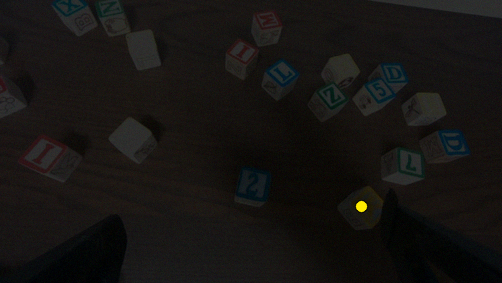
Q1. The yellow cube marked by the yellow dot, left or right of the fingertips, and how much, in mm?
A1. 107 mm to the right

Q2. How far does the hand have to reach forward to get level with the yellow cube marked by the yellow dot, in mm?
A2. 124 mm

